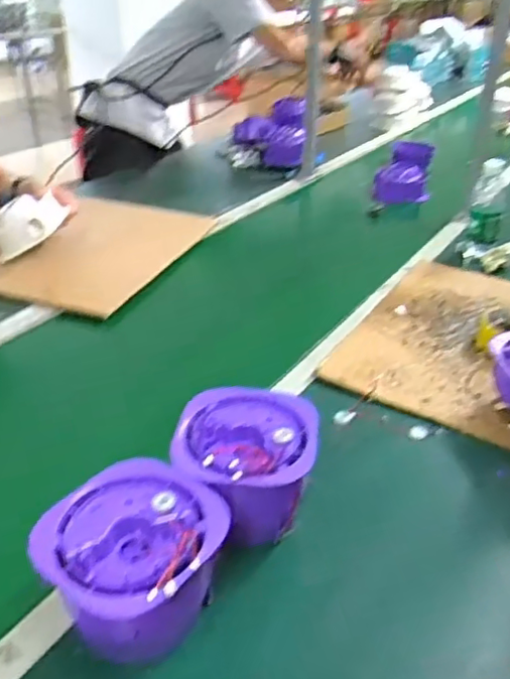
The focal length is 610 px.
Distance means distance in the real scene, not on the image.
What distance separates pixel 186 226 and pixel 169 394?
406 millimetres

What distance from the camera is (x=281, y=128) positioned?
1748 mm

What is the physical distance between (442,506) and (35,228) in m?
0.81

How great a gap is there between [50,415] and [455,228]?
36.73 inches

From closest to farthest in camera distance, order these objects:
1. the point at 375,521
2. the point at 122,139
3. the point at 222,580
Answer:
the point at 222,580 → the point at 375,521 → the point at 122,139

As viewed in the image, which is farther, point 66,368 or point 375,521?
point 66,368

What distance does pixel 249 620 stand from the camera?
57.7 centimetres

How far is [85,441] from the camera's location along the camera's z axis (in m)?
1.08

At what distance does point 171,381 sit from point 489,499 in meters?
0.61

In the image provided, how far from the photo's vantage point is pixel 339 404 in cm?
81.6

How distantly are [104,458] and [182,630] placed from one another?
0.59m

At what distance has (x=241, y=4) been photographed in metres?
1.78

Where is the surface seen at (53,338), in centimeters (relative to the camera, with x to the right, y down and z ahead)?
(-33.7, -0.2, 104.3)

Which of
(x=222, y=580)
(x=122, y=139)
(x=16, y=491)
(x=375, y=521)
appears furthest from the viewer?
(x=122, y=139)

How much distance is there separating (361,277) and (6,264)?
1026mm

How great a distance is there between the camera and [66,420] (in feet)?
3.51

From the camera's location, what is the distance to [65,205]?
1183mm

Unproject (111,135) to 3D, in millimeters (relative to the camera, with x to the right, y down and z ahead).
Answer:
(-402, -575, 1723)

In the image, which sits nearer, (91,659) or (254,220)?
(91,659)

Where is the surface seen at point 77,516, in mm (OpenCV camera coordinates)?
(-150, 149, 527)

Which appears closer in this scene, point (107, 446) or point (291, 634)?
point (291, 634)

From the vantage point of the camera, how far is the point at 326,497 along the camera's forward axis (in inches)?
26.58

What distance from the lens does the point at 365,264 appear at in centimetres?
178.7
